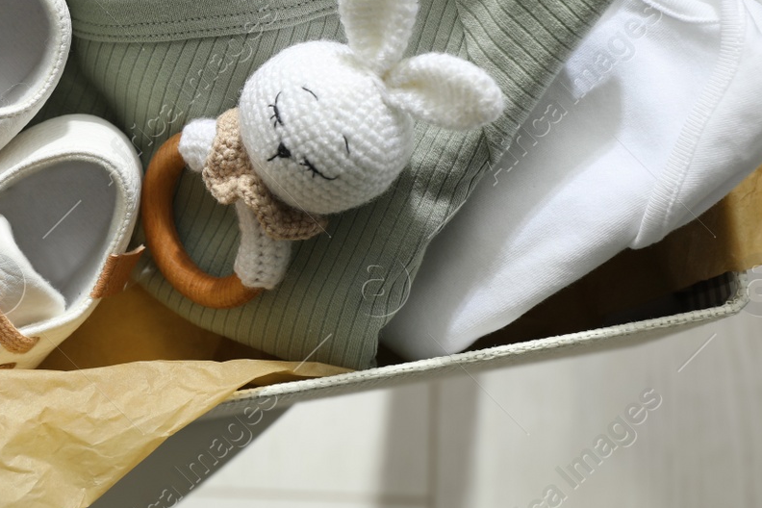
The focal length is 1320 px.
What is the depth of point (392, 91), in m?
0.349
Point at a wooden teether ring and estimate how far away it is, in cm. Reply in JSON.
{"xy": [172, 239], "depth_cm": 40.7}
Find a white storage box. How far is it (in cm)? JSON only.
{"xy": [241, 402], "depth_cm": 37.9}
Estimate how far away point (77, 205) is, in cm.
41.2
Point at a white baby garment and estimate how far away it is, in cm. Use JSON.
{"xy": [623, 77], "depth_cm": 39.9}
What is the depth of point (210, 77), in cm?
39.7
